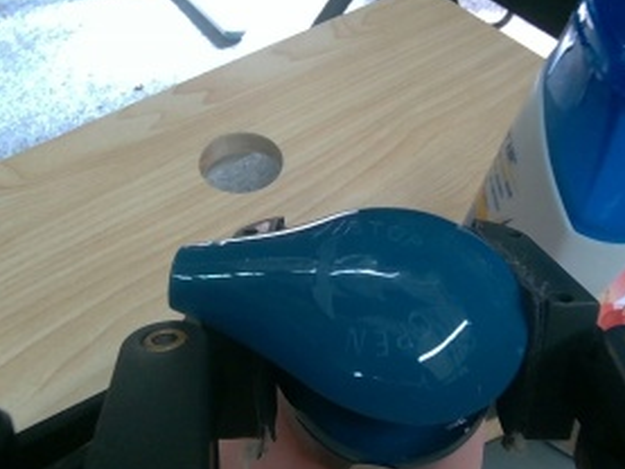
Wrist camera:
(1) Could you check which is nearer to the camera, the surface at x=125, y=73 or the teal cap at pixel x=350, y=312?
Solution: It looks like the teal cap at pixel x=350, y=312 is nearer.
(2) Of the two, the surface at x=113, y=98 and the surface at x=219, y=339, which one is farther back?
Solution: The surface at x=113, y=98, by depth.
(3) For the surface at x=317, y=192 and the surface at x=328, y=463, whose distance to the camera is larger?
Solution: Looks like the surface at x=317, y=192.
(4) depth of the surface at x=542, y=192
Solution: The surface at x=542, y=192 sits about 12 centimetres away.
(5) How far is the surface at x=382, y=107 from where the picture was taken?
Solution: Maybe 33 centimetres.
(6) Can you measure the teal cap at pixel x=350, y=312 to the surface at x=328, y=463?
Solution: Close to 4 centimetres.
